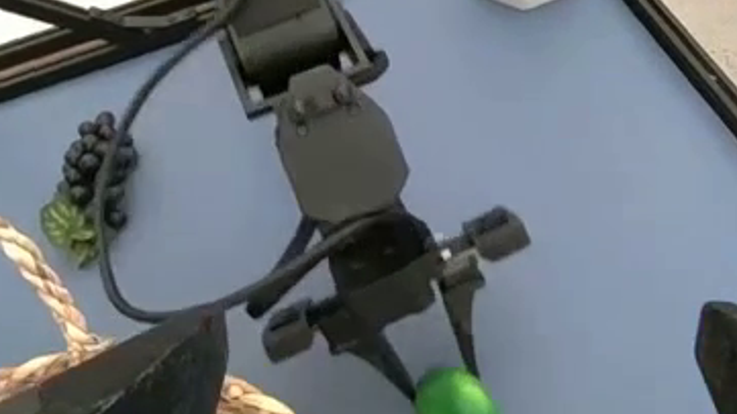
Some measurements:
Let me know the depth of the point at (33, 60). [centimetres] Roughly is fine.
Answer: 76 centimetres
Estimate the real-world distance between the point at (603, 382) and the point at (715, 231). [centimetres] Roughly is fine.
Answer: 16 centimetres
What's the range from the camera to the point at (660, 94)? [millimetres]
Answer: 600 millimetres
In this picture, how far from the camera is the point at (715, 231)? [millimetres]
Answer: 517 millimetres
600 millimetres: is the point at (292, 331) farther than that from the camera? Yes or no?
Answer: no
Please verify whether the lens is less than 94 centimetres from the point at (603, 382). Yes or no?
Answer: yes
